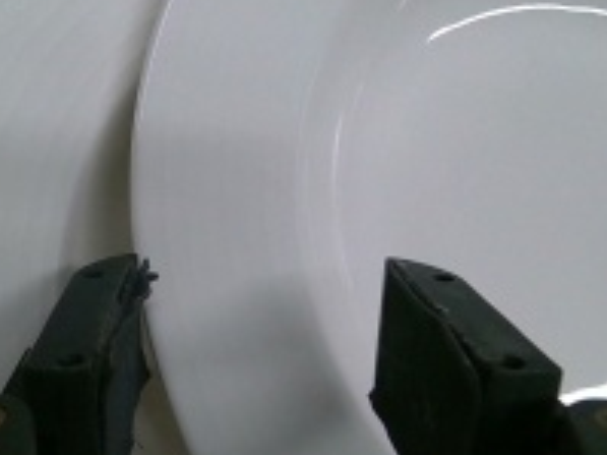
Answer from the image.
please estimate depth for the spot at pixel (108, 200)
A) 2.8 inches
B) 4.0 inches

B) 4.0 inches

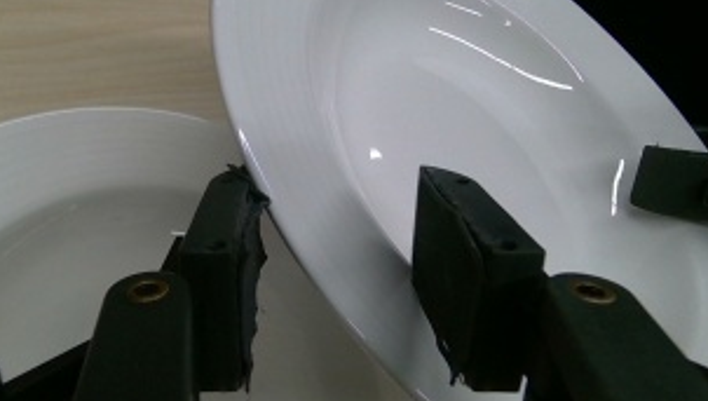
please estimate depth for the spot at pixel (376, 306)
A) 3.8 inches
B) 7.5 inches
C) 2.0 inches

A) 3.8 inches

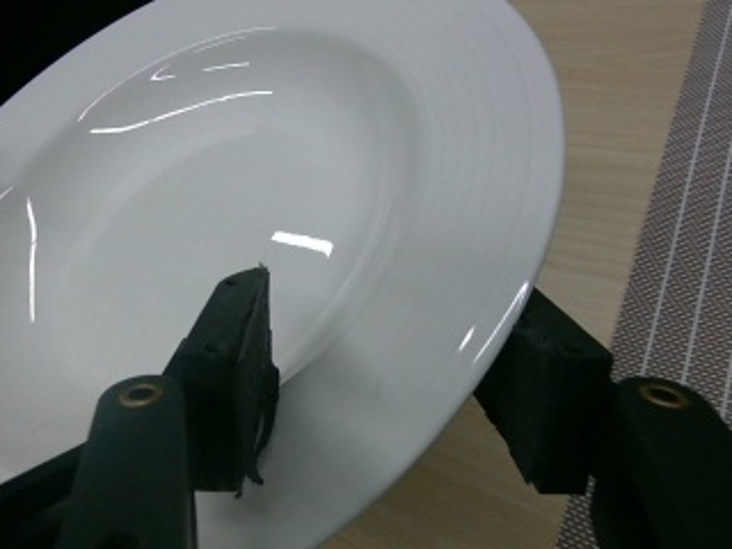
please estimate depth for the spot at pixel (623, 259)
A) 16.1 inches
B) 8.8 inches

B) 8.8 inches

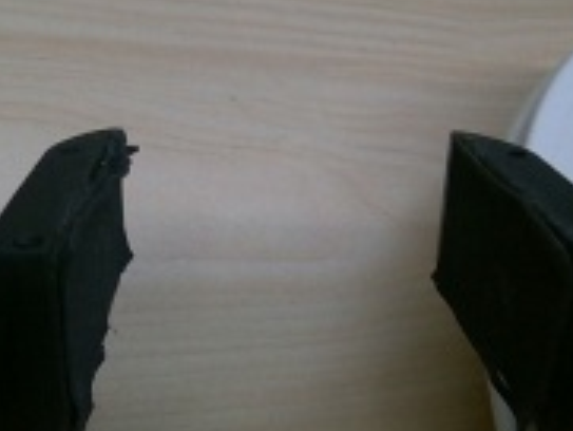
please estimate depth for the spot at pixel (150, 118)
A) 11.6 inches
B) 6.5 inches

B) 6.5 inches

